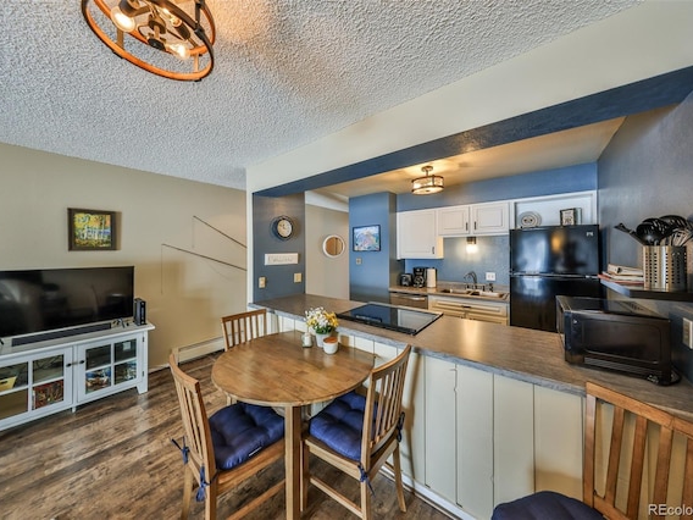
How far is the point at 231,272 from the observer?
12.1ft

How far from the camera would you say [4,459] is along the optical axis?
1705 mm

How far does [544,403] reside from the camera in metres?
1.18

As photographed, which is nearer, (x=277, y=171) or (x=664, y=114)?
(x=664, y=114)

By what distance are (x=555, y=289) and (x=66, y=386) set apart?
4782mm

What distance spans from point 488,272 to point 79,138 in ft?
15.8

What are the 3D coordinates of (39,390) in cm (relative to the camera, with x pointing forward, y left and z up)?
(203, 265, -112)

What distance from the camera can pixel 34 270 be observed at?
2.11 m

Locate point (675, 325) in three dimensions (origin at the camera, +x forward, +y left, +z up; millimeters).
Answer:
(1194, -1476, -295)

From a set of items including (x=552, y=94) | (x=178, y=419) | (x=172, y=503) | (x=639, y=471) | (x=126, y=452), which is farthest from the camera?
(x=178, y=419)

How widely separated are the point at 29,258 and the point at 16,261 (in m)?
0.08

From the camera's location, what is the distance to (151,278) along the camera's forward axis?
2.96m

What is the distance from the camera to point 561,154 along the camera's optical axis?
2.65 meters

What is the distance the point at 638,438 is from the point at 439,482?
99cm

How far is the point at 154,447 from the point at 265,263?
6.06 feet

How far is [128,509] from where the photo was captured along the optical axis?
55.3 inches

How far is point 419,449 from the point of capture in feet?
5.09

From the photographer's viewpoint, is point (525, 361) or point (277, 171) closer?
point (525, 361)

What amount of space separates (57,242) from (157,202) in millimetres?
994

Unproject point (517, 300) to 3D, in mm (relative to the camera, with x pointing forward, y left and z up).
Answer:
(2892, -1907, -459)

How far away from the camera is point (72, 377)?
84.7 inches

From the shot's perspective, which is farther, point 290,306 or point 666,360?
point 290,306

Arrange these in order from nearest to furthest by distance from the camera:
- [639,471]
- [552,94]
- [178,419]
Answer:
[639,471], [552,94], [178,419]
